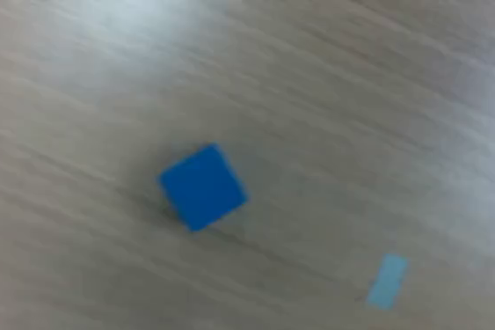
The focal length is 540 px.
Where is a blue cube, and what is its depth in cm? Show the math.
Pixel: (202, 188)
Endpoints: (185, 158), (220, 217)
Size in pixels = √((220 − 185)² + (217 − 158)²) = 69 px
Physical size ≈ 2.5 cm
Depth = focal length × physical size / size in pixels = 540 × 2.5 / 69 = 19.6 cm
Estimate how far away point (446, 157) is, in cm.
22.4
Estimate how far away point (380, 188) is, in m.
0.226
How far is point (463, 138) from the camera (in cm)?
22.3
